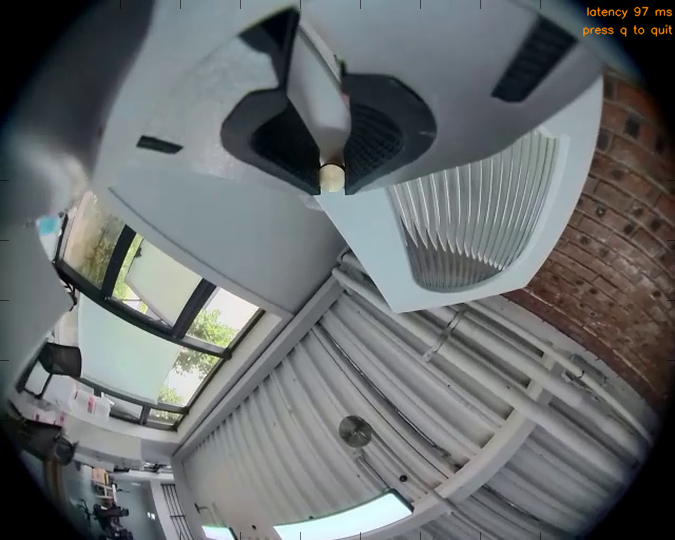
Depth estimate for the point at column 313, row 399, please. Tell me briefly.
Estimated at 49.8 inches.
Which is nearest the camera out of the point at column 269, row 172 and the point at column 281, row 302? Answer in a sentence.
The point at column 269, row 172 is closest.
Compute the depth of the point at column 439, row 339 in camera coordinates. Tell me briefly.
Approximately 28.8 inches.
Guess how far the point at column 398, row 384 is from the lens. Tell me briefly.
Depth: 40.0 inches.
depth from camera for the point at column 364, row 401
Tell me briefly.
Roughly 41.7 inches.
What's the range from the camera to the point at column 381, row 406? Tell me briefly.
Looks like 38.4 inches.
